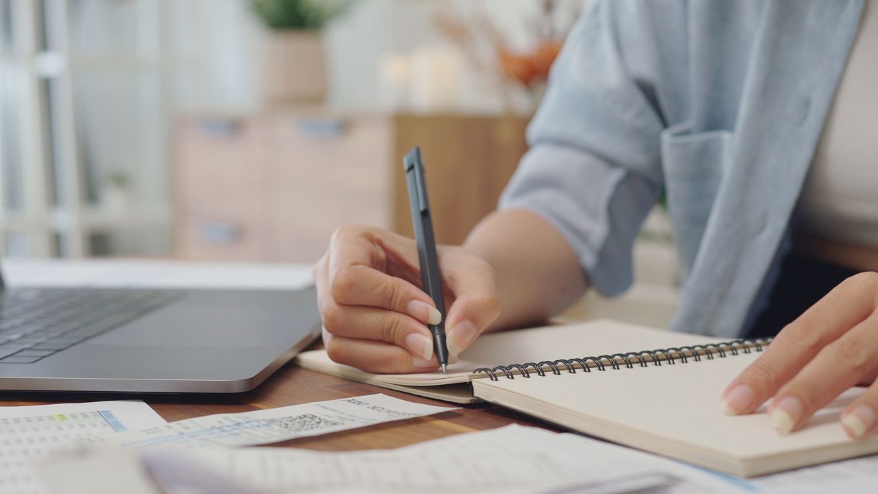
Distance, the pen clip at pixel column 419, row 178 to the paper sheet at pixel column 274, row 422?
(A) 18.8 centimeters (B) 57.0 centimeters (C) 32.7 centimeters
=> (A) 18.8 centimeters
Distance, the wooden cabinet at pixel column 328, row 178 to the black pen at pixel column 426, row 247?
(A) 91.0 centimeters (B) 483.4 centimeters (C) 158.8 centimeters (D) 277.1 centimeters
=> (C) 158.8 centimeters
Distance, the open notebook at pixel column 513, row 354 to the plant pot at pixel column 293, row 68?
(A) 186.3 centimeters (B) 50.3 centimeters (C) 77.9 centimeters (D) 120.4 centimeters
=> (A) 186.3 centimeters
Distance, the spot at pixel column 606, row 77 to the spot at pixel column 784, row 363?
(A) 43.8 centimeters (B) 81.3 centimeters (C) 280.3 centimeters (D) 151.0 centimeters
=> (A) 43.8 centimeters
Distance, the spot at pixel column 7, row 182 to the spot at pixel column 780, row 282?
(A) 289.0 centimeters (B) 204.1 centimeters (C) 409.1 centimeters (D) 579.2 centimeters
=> (B) 204.1 centimeters
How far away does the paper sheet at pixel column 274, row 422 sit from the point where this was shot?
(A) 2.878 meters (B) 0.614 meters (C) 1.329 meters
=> (B) 0.614 meters
